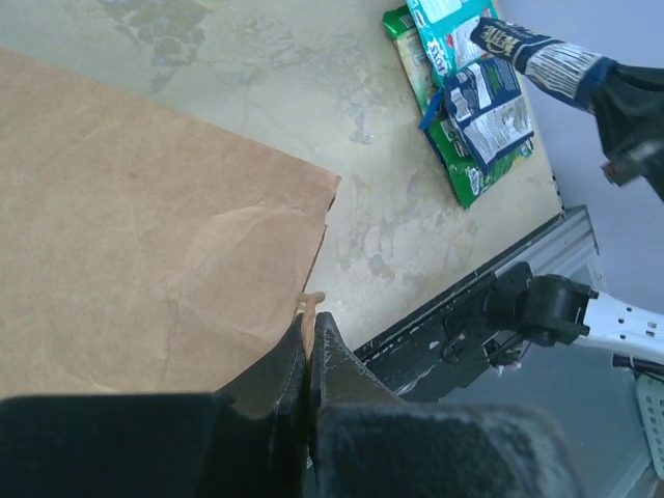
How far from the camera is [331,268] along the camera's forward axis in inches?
19.85

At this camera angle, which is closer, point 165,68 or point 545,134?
point 165,68

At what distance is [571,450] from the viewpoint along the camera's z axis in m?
0.699

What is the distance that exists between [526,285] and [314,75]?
455mm

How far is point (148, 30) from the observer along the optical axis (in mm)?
413

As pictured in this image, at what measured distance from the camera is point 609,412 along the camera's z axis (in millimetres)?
755

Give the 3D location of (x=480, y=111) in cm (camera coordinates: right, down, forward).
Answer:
(19.0, -18.7, 53.1)

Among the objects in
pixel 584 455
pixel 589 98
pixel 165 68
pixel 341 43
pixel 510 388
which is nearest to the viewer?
pixel 589 98

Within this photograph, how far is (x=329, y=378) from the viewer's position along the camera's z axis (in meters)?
0.085

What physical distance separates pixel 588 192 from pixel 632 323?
1.099 feet

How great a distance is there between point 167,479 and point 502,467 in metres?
0.025

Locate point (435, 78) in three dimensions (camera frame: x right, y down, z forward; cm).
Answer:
(12.8, -22.7, 52.3)

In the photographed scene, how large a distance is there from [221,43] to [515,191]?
495 millimetres

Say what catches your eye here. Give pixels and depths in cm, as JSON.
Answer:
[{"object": "green packet", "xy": [467, 182], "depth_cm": 57.9}]

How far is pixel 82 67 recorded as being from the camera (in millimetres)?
383

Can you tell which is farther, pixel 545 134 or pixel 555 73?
pixel 545 134

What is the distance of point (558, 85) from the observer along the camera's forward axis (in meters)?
0.316

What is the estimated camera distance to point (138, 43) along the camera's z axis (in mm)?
408
